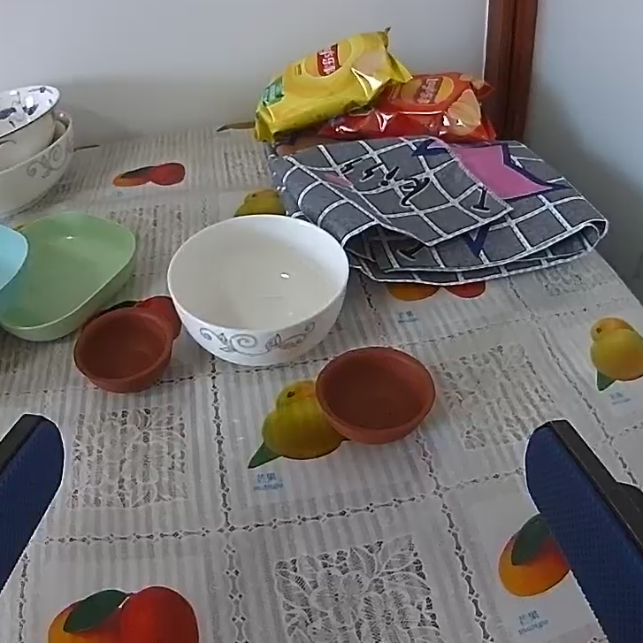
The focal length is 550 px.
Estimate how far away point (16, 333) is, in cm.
38.7
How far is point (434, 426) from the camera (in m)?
0.332
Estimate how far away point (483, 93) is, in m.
0.601
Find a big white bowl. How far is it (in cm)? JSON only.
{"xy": [7, 192], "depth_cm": 51.4}
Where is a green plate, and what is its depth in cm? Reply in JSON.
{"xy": [80, 256], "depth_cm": 48.8}
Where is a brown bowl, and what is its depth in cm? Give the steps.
Location: (375, 395)
Opposite edges: (316, 395), (434, 395)
Size in the image = 434 − 316 = 118 px
Real size ≈ 7.2 cm
Distance = focal length × real size / size in the image = 550 × 7.2 / 118 = 33.6 cm
